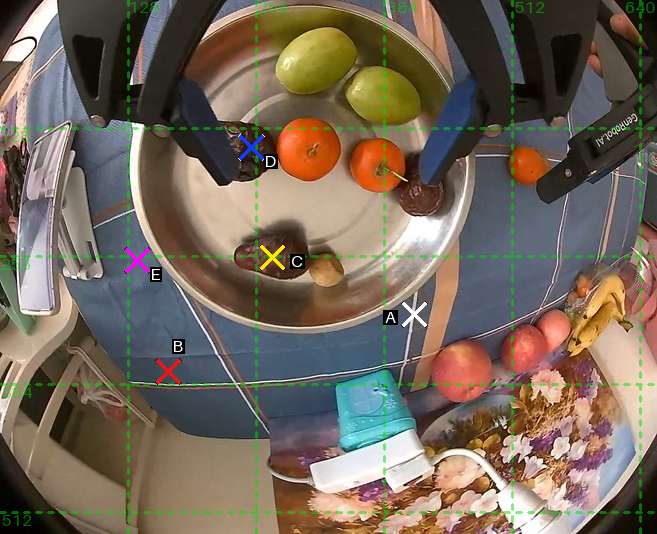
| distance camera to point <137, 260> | 175 mm |
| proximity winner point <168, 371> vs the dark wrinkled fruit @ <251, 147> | The dark wrinkled fruit @ <251, 147> |
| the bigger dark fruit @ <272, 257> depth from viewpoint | 165 mm |
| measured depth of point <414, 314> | 228 mm |
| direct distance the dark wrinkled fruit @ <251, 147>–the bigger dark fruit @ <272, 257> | 73 mm |
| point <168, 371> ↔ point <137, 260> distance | 154 mm |
